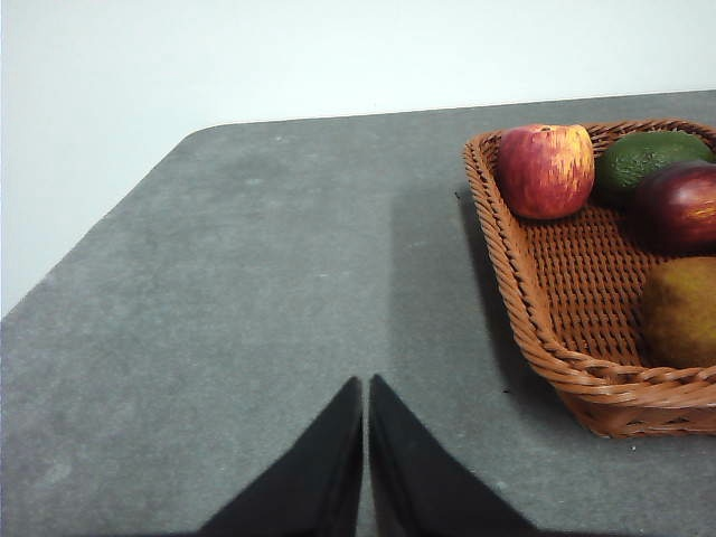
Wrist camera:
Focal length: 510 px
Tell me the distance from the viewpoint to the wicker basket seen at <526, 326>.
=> The camera is 22.1 cm from the wicker basket seen at <526, 326>.
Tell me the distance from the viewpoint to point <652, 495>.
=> The camera is 21.7 cm from point <652, 495>.
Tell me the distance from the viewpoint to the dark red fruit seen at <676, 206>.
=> The camera is 31.5 cm from the dark red fruit seen at <676, 206>.
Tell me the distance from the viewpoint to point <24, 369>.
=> The camera is 31.7 cm from point <24, 369>.
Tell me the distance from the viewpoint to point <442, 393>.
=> The camera is 27.3 cm from point <442, 393>.
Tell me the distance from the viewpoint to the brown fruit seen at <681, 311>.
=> The camera is 24.4 cm from the brown fruit seen at <681, 311>.
